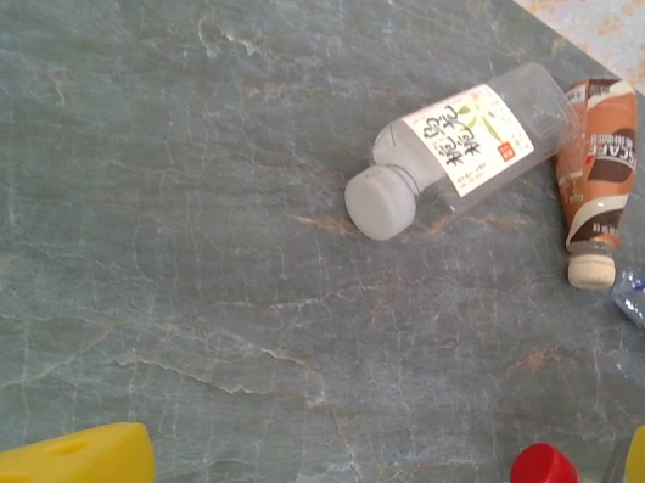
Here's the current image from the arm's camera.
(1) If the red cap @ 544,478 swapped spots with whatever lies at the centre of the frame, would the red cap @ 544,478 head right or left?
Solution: Left
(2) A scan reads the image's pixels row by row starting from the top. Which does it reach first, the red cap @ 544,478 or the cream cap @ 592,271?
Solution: The cream cap
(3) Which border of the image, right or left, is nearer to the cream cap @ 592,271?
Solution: Right
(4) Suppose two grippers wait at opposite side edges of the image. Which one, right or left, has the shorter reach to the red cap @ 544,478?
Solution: Right
